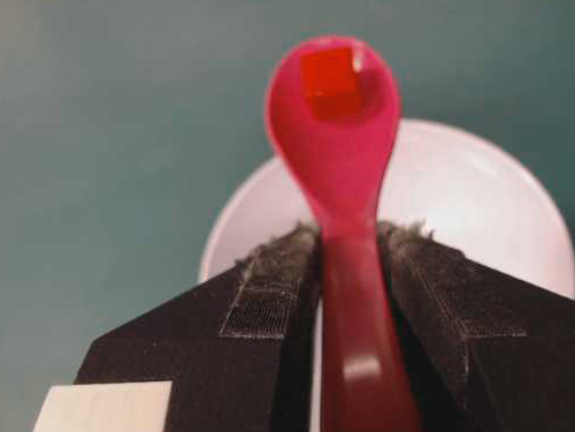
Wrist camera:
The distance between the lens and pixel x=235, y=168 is 0.430 m.
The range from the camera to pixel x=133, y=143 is 0.455 m.
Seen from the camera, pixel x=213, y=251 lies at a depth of 0.323 m.
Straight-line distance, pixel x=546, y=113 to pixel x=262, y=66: 0.174 m.
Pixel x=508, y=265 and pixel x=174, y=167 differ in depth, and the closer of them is pixel x=508, y=265.
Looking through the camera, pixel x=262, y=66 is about 0.470 m away.
